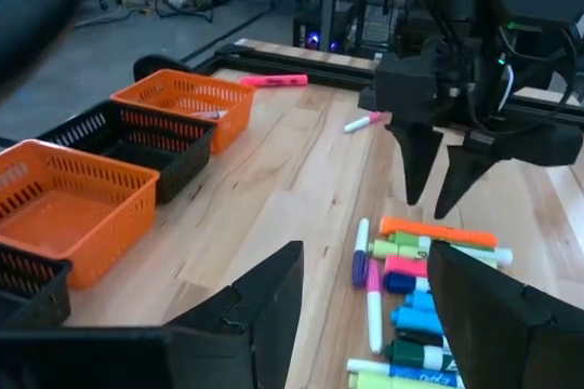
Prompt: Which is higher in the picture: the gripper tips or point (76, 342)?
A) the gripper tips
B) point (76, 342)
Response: A) the gripper tips

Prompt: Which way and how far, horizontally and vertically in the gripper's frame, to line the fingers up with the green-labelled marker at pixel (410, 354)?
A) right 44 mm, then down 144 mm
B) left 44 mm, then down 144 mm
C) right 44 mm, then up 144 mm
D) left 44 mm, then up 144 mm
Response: A) right 44 mm, then down 144 mm

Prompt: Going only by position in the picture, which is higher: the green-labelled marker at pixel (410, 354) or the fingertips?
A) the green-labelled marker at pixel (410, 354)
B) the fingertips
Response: B) the fingertips

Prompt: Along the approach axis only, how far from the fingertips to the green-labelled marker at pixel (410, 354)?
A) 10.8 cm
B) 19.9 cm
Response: A) 10.8 cm

